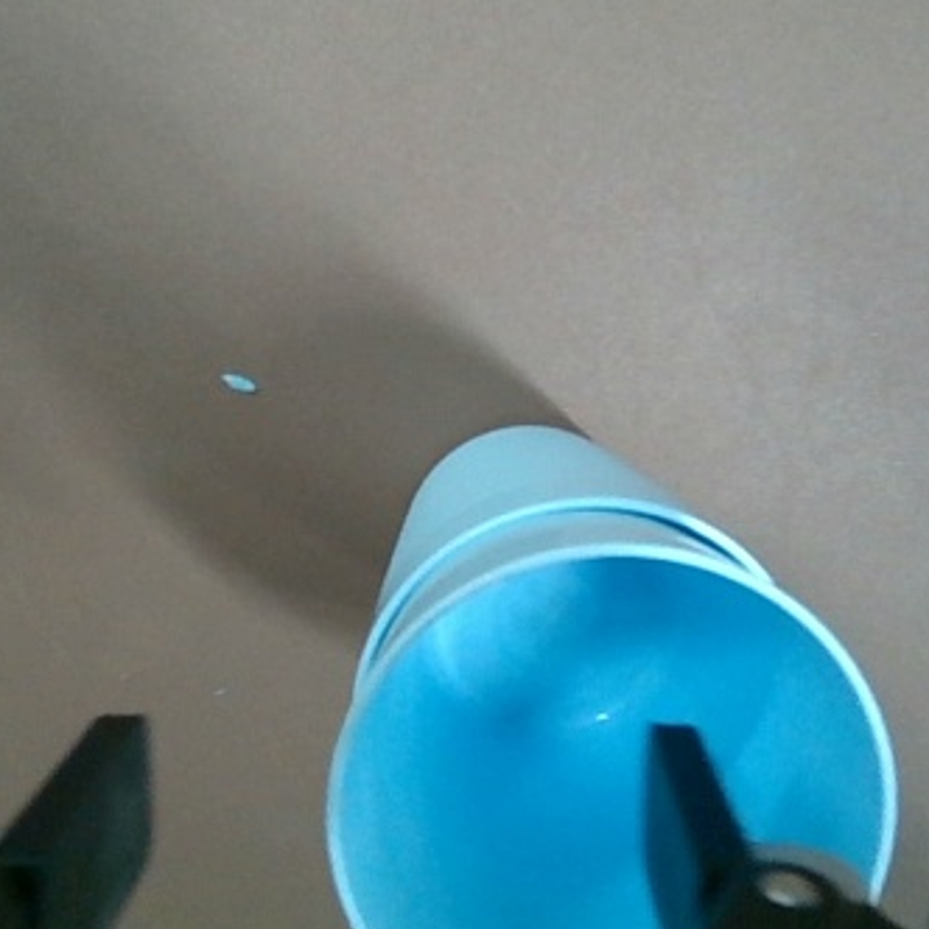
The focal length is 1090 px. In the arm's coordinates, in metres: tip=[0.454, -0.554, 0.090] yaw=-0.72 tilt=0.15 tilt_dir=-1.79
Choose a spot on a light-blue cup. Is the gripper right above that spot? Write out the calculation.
Light-blue cup: pixel (563, 611)
Where the gripper would land: (396, 792)
Offset right in the image: about 0.040 m
Offset up in the image: about -0.009 m (measured in the arm's xy plane; from this camera angle, the point appears above the landing spot)
Image right, in the arm's axes = (cos(yaw), sin(yaw)) = (cos(-0.72), sin(-0.72)) = (0.752, -0.659)
Image up, in the arm's axes = (-sin(yaw), cos(yaw)) = (0.659, 0.752)
Move = offset right * image right + offset up * image up = 0.040 * (0.752, -0.659) + (-0.009) * (0.659, 0.752) = (0.024, -0.033) m
New position = tip + move = (0.454, -0.554) + (0.024, -0.033) = (0.478, -0.587) m
Length of the move = sqrt(0.024^2 + (-0.033)^2) = 0.041 m
Lined up (within 0.02 m)? 0.041 >= 0.02, so no
